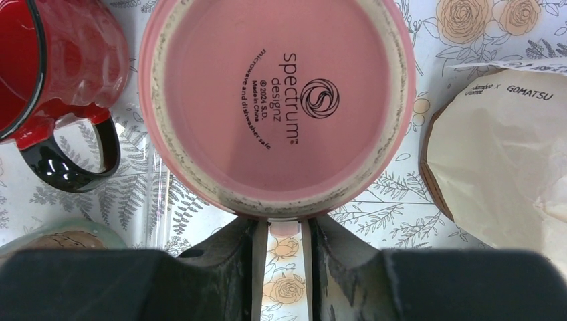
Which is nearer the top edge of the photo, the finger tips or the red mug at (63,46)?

The red mug at (63,46)

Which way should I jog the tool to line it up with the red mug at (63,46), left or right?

Left

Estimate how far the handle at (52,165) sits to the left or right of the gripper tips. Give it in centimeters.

Left by 9.7 cm

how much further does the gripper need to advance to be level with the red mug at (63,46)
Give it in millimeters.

25 mm

